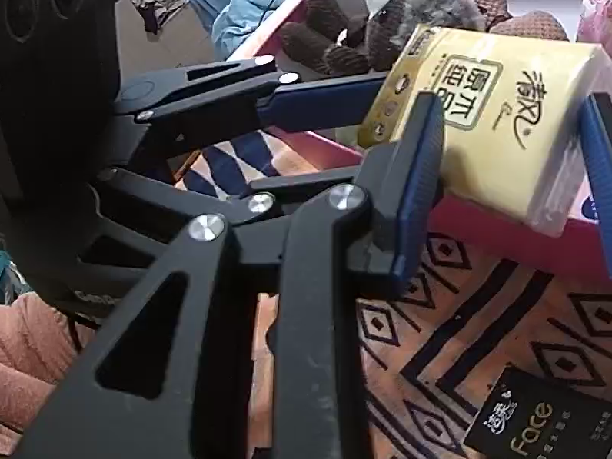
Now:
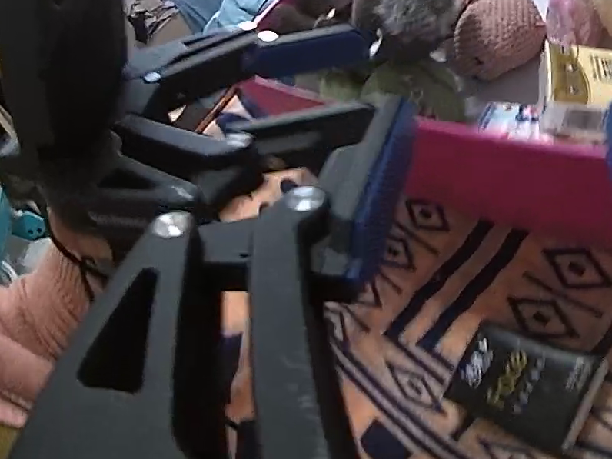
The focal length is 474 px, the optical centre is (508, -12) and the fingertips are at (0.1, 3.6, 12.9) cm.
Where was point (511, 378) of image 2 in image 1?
[536, 426]
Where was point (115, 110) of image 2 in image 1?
[97, 156]
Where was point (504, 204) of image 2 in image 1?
[528, 244]
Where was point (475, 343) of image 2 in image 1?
[498, 389]
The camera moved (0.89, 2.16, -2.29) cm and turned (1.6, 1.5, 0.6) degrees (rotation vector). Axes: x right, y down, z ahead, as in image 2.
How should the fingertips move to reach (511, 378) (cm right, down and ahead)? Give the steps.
Match in image 1: (536, 426)
Lens distortion: too large to triangulate
Depth ≈ 15.1 cm
Right of the camera ≈ 0.1 cm
Down from the camera ≈ 16.6 cm
Offset = (right, down, depth) − fingertips = (0.1, 16.6, 15.1) − (0.1, 3.6, 12.9) = (0.0, 13.0, 2.2) cm
Would the fingertips close on that exact spot? no
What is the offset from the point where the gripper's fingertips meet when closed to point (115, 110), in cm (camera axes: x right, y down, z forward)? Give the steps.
Match in image 1: (97, 156)
Lens distortion: too large to triangulate
Depth ≈ 14.1 cm
Right of the camera ≈ -16.3 cm
Down from the camera ≈ 5.1 cm
Offset = (right, down, depth) − fingertips = (-16.3, 5.1, 14.1) − (0.1, 3.6, 12.9) = (-16.4, 1.5, 1.2) cm
Would the fingertips close on that exact spot? no
